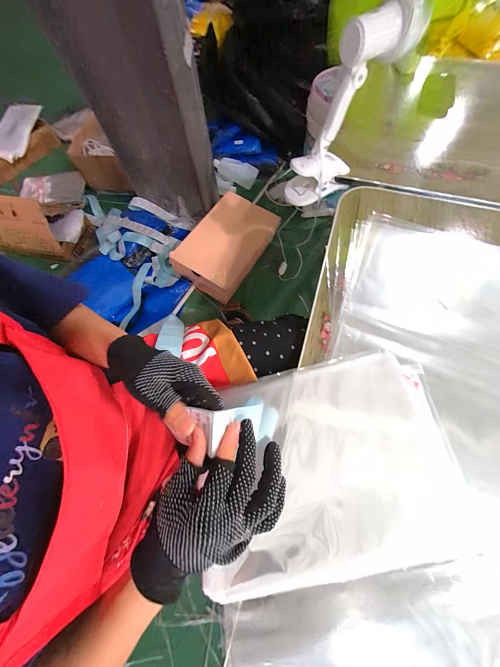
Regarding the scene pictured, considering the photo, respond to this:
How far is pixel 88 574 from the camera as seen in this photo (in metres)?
0.224

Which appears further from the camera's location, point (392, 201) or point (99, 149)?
point (99, 149)

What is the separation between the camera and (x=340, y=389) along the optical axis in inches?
14.30

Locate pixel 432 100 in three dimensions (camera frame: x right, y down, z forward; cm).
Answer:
(49.7, -64.2, 63.0)

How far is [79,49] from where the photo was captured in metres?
0.616

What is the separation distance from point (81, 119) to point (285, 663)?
214.6 cm

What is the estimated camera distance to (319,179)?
500mm

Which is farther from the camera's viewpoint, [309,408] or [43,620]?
[309,408]

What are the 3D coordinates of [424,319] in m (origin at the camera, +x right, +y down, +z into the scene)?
(0.281, -0.025, 0.397)

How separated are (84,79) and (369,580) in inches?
52.74

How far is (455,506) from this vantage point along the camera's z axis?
31.7 cm

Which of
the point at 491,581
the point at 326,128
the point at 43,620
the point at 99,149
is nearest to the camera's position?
the point at 43,620

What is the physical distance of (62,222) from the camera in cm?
88.8

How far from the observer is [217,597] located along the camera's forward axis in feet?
0.916

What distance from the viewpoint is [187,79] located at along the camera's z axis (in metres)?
0.594

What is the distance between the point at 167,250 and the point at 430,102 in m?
0.975

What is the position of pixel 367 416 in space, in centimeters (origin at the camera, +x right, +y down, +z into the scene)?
(16.6, 11.6, 35.8)

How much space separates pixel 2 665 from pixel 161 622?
0.714 metres

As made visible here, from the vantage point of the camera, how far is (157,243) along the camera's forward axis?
35.81 inches

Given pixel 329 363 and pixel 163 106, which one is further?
pixel 163 106

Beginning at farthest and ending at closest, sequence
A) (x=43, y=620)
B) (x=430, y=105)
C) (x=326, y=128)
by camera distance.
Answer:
(x=430, y=105), (x=326, y=128), (x=43, y=620)

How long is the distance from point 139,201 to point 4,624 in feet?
3.736

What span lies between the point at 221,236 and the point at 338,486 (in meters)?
0.832
